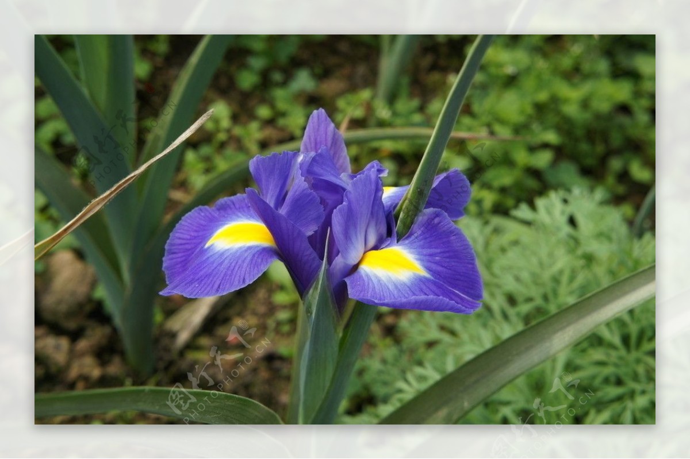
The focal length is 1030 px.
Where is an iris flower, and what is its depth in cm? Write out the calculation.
Pixel: (329, 231)
Endpoints: (177, 225), (470, 245)
Apparent size = sqrt((470 - 177)^2 + (245 - 225)^2) = 294 px
Physical size: about 8.8 cm
Depth = focal length * physical size / apparent size = 1030 * 8.8 / 294 = 30.8 cm
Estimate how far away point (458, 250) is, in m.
0.30
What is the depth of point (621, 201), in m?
0.45
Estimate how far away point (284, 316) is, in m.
0.44
